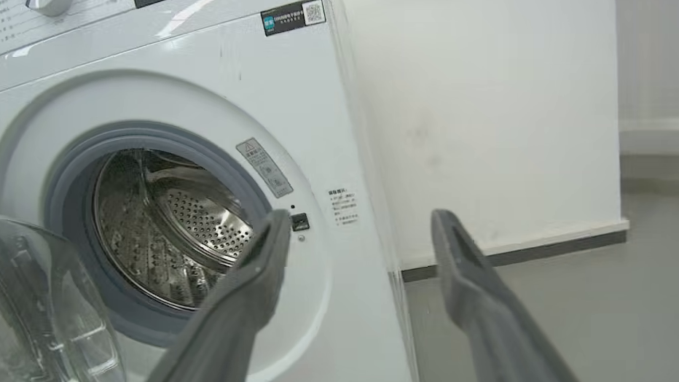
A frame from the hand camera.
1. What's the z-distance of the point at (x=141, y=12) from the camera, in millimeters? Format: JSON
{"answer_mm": 402}
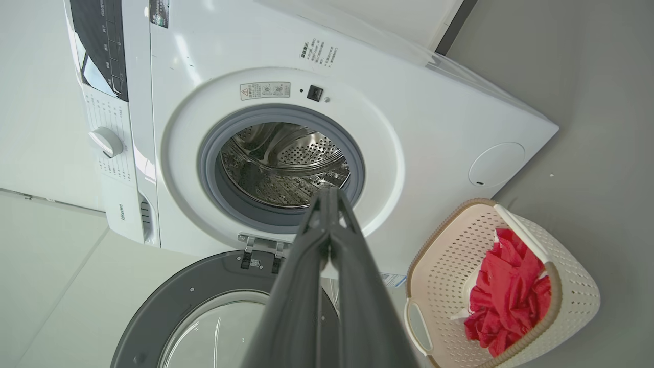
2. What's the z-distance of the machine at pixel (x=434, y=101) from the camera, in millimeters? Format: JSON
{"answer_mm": 410}
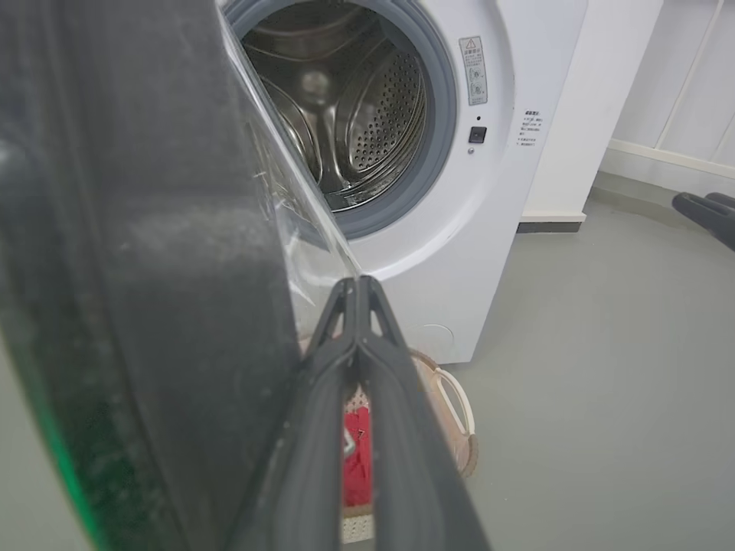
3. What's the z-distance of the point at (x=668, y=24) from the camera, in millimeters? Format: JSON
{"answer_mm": 1403}
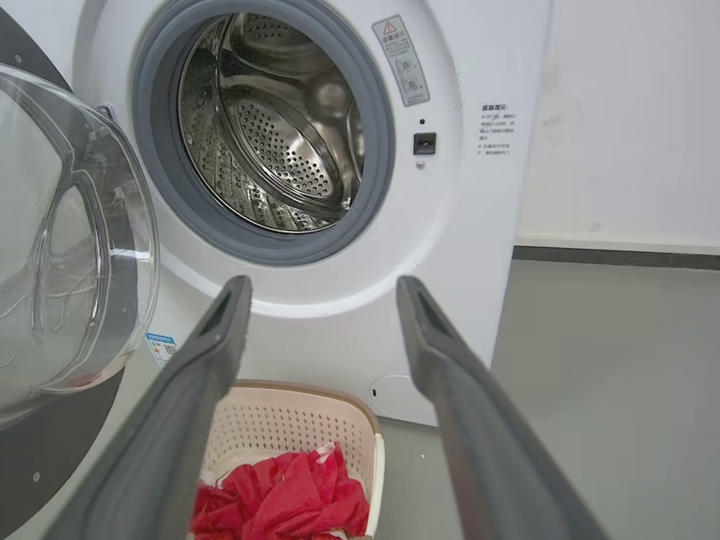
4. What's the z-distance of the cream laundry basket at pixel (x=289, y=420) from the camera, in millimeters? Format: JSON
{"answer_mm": 578}
